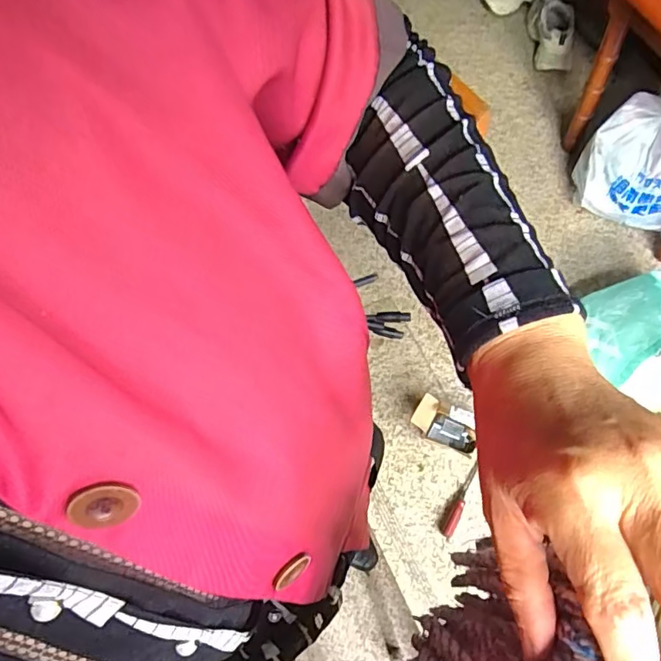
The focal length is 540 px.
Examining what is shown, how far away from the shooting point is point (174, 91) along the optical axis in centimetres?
17.7

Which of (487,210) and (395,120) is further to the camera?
(395,120)

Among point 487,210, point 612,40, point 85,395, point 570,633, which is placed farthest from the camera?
point 612,40

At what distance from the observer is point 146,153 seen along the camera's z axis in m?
0.18

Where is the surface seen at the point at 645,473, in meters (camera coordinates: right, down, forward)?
(0.103, 0.047, 0.160)

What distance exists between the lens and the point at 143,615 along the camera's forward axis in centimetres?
18.3

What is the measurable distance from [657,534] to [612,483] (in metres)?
0.02

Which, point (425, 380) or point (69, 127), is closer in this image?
point (69, 127)

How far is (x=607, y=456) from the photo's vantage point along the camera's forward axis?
16.4cm

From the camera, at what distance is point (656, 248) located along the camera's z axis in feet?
4.09

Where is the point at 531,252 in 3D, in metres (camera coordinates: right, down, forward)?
(0.093, -0.034, 0.244)

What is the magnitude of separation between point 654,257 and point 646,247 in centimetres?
3.1

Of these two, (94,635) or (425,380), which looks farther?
(425,380)

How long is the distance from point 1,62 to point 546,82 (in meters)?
1.59

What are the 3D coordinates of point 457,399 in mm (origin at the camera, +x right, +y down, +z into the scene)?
(282, 156, 1137)

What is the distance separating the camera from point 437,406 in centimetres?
107.5

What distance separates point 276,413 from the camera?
0.685 ft

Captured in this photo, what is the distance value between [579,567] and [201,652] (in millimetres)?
157

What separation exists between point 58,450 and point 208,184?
9.6cm

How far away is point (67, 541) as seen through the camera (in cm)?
17.0

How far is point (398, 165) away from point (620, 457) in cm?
18.2

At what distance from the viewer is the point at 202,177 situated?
0.624 ft

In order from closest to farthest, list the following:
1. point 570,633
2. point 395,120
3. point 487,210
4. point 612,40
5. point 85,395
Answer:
point 85,395 → point 570,633 → point 487,210 → point 395,120 → point 612,40
